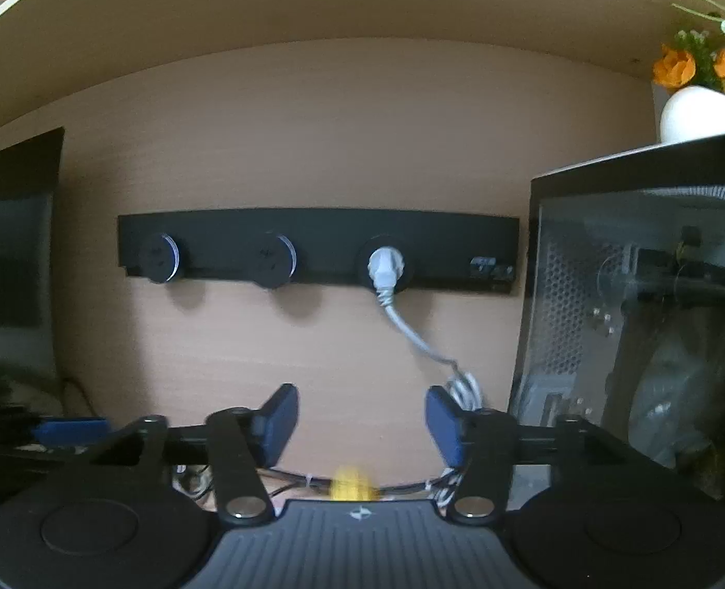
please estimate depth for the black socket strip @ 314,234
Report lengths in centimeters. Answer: 40.3
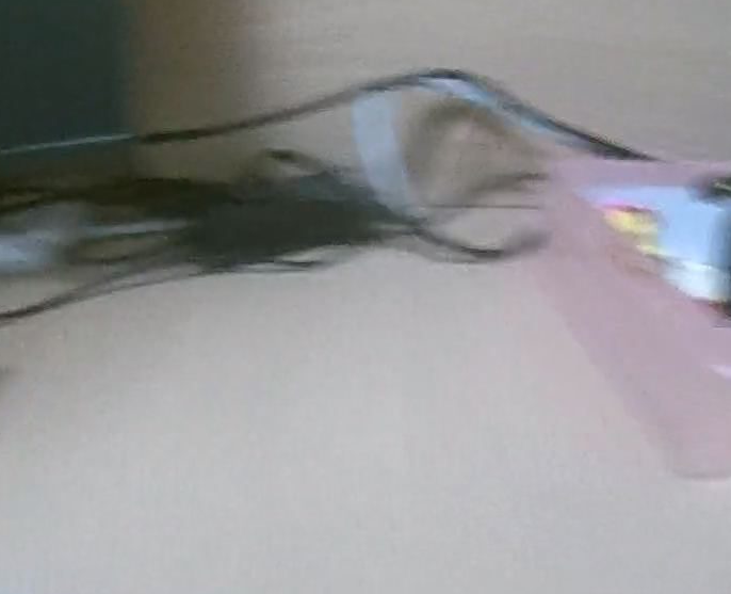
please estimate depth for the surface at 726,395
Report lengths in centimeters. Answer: 27.4
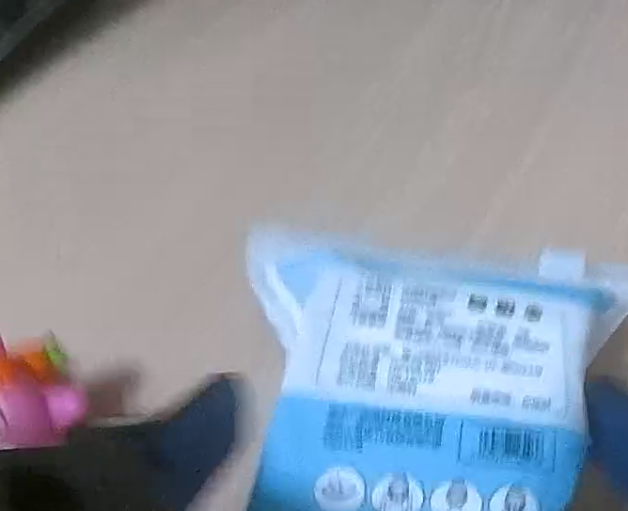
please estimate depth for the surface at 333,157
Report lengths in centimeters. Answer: 24.8
